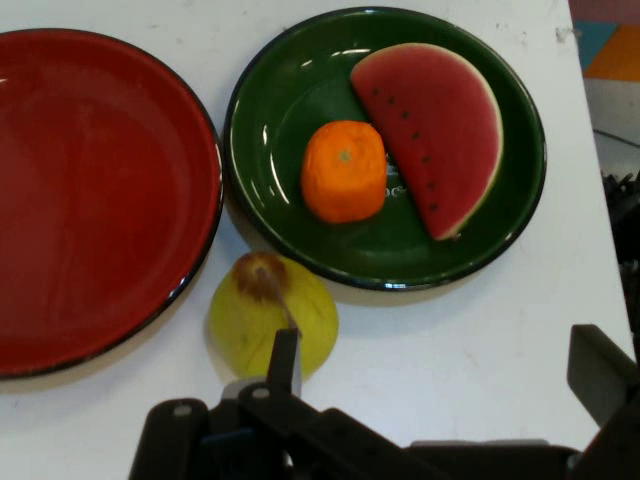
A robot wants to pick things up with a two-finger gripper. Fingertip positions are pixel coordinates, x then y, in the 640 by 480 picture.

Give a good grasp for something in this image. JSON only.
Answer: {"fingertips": [[285, 179], [395, 177]]}

